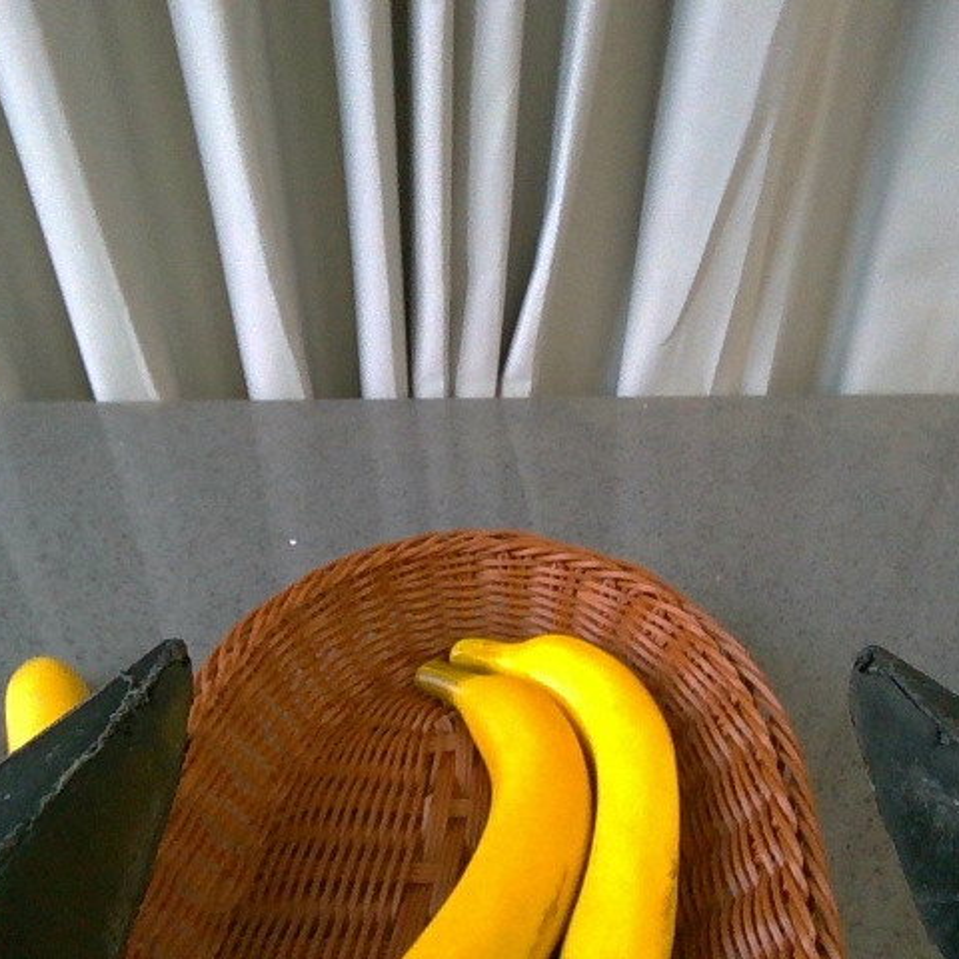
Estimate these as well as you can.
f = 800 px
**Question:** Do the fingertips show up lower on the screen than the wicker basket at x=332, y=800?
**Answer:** no

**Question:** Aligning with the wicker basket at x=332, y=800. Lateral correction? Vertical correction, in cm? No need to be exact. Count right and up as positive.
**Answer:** -6, -21

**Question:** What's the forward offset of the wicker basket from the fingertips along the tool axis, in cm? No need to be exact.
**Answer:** 15

